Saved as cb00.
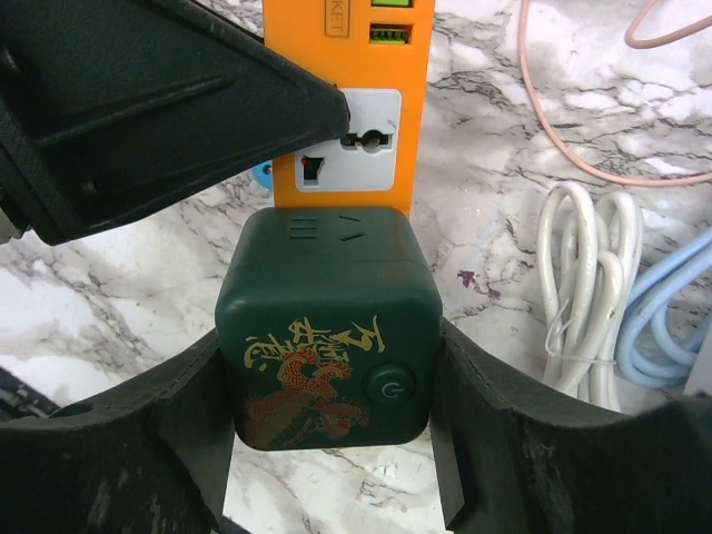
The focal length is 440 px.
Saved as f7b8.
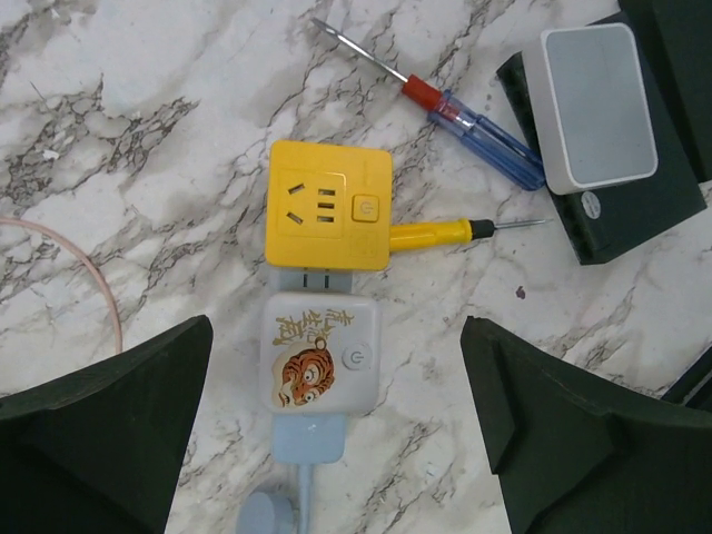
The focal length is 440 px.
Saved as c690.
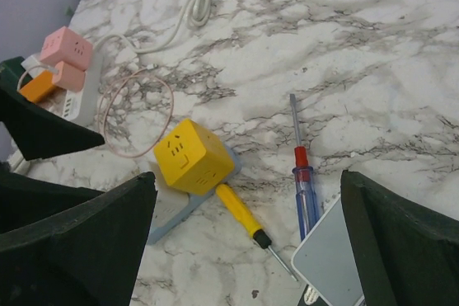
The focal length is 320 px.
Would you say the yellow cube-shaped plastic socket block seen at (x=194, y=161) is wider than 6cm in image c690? yep
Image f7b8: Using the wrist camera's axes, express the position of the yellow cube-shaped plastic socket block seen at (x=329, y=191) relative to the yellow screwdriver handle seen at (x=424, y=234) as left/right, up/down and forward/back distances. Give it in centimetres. left by 5.6cm, then up by 1.3cm, then back by 8.1cm
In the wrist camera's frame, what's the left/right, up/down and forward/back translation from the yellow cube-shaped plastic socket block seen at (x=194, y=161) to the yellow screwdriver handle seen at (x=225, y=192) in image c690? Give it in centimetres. right by 2.6cm, then down by 4.2cm, then forward by 5.3cm
